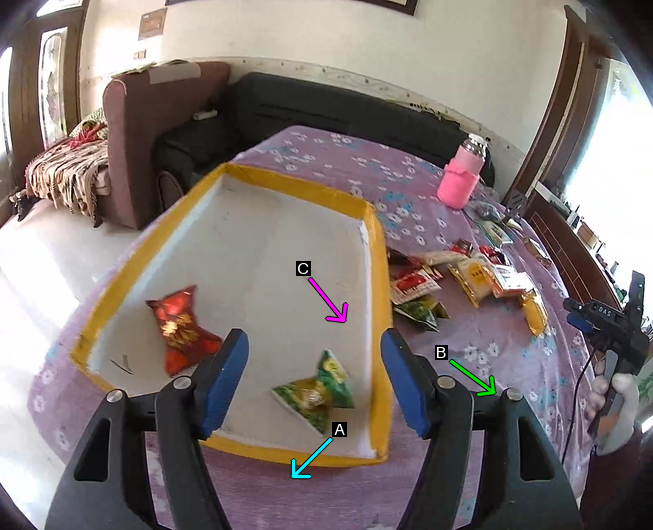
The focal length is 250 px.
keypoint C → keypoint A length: 153 mm
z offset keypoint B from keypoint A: 81 mm
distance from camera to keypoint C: 242 mm
